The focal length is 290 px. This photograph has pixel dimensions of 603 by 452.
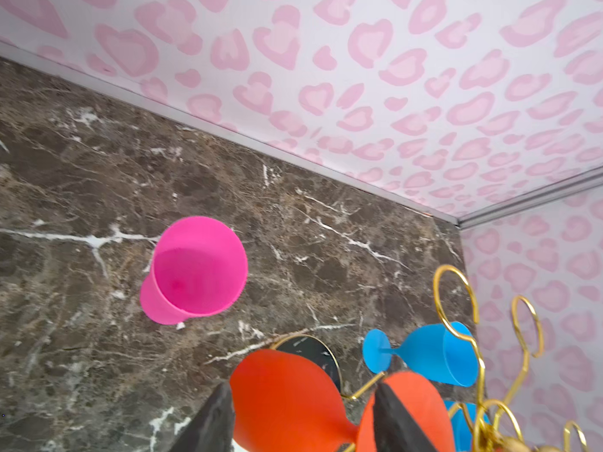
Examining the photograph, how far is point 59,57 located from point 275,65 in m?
0.289

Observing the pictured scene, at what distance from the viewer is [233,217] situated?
46.6 centimetres

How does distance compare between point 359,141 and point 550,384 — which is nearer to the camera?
point 359,141

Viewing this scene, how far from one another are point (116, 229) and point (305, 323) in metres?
0.305

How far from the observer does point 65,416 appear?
0.977 ft

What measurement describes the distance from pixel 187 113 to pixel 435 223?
0.651m

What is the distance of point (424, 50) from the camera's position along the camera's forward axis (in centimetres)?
40.0

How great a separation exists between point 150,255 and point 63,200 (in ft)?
0.373

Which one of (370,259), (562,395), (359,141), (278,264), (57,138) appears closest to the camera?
(57,138)

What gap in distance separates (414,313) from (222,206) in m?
0.464

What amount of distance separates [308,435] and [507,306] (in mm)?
796

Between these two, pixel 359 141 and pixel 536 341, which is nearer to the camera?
pixel 359 141

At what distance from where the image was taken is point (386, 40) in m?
0.388

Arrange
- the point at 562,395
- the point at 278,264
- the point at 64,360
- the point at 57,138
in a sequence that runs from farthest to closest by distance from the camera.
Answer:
the point at 562,395
the point at 278,264
the point at 57,138
the point at 64,360

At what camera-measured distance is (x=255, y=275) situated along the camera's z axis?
17.98 inches

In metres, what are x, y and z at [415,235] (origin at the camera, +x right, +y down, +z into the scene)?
(0.282, 0.024, 0.715)

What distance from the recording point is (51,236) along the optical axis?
13.19 inches

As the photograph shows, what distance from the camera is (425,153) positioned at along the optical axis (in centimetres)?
60.1

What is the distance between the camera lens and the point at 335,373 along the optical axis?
18.15 inches

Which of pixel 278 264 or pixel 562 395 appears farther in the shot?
pixel 562 395

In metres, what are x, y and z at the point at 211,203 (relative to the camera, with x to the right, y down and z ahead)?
(-0.141, -0.032, 0.452)

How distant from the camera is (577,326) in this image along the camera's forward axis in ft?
2.126

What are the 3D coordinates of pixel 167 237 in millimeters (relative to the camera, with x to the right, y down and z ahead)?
(-122, 10, 263)
